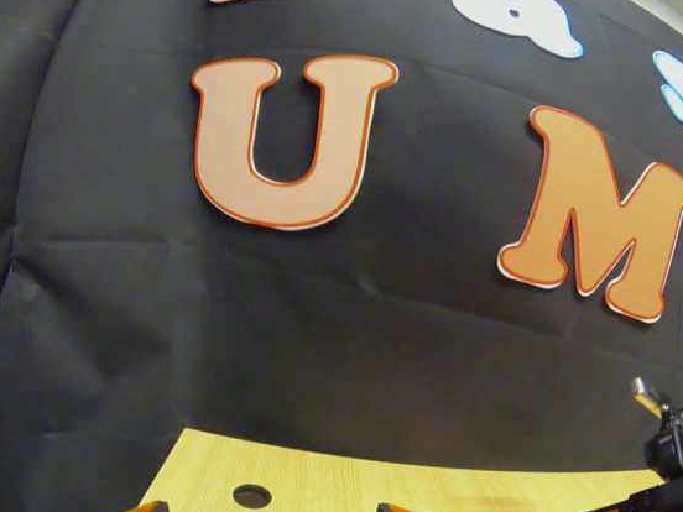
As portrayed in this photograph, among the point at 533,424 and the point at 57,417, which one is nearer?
the point at 57,417

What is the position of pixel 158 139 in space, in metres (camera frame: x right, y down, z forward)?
(-0.271, -0.224, 0.556)

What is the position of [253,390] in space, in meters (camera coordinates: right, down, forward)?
(-0.142, 0.246, 0.596)

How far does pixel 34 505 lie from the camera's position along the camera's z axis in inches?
16.39

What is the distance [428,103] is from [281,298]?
40.9 cm

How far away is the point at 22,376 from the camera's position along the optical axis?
451mm

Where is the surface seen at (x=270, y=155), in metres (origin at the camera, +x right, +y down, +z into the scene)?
(-0.100, -0.177, 0.579)

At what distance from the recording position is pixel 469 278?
0.58 metres

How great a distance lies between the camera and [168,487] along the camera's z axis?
15.87 inches

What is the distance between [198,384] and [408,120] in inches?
22.69

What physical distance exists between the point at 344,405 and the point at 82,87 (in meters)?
0.73

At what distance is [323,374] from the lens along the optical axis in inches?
23.65

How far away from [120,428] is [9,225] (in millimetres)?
433

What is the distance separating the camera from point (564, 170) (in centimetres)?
53.6

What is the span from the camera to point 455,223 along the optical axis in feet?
1.86

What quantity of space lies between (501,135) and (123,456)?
2.854ft

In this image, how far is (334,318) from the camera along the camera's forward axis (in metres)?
0.59

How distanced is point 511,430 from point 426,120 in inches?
24.00

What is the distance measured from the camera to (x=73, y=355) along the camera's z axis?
0.51 metres
